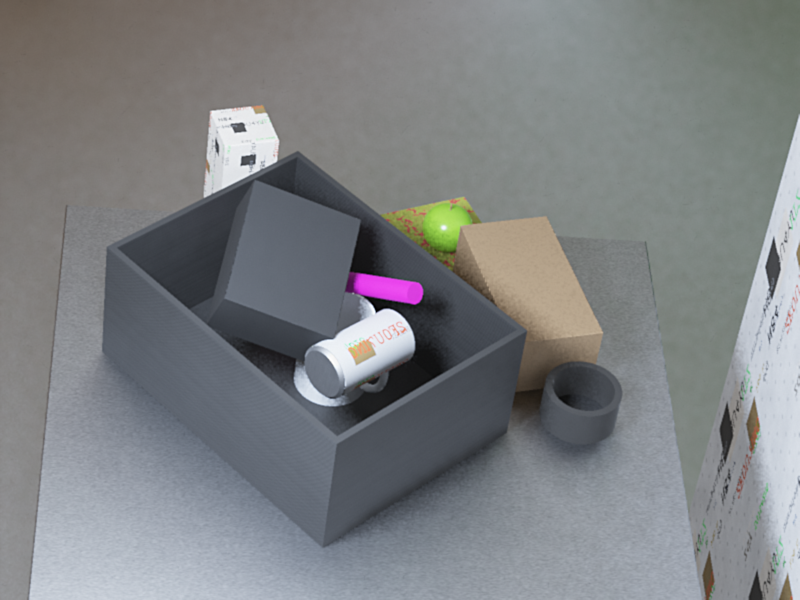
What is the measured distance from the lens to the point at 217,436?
2967 mm

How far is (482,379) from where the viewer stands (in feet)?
9.642

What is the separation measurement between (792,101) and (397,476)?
218.5 centimetres

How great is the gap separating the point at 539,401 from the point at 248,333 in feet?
1.304

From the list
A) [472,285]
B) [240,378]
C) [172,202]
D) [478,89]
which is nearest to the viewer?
[240,378]

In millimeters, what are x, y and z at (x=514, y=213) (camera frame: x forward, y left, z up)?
(4554, -205, 155)

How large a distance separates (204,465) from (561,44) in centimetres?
215.9

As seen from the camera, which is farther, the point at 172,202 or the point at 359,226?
the point at 172,202

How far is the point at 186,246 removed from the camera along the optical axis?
3.074 m

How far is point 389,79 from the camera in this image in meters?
4.800

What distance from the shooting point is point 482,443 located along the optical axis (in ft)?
9.952

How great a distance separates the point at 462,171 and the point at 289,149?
0.316 m

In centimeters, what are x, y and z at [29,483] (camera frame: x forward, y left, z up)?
(394.9, 57.4, -28.4)

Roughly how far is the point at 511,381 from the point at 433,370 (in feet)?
0.477

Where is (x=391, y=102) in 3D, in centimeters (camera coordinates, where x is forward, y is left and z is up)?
(475.0, 1.6, 36.8)

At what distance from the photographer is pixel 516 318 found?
3087mm

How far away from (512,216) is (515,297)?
1.442 meters

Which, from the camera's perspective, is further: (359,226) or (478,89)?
(478,89)

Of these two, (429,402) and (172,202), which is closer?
(429,402)

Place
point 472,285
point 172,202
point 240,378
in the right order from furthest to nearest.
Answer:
1. point 172,202
2. point 472,285
3. point 240,378

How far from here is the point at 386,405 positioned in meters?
3.070

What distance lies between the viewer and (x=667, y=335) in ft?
14.313

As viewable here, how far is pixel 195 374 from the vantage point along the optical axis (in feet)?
9.661
